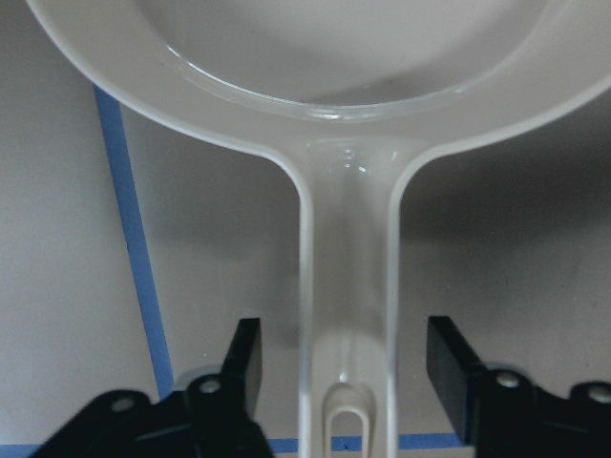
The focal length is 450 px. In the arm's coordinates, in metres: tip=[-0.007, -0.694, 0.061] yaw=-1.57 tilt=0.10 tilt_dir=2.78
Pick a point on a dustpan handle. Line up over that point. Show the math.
Dustpan handle: pixel (347, 277)
Going straight down, the gripper lands at: (345, 329)
Offset right in the picture ≈ 0.001 m
Offset up in the picture ≈ 0.018 m
Picture right, in the arm's axes = (cos(yaw), sin(yaw)) = (cos(-1.57), sin(-1.57)) = (0.001, -1.000)
Picture up, in the arm's axes = (-sin(yaw), cos(yaw)) = (1.000, 0.001)
Move = offset right · picture right + offset up · picture up = 0.001 · (0.001, -1.000) + 0.018 · (1.000, 0.001) = (0.018, -0.001) m
Goal = tip + move = (-0.007, -0.694) + (0.018, -0.001) = (0.011, -0.695) m
Distance to move = √(0.018² + (-0.001)²) = 0.018 m
Lined up to begin with (within 0.02 m)? 0.018 < 0.02, so yes
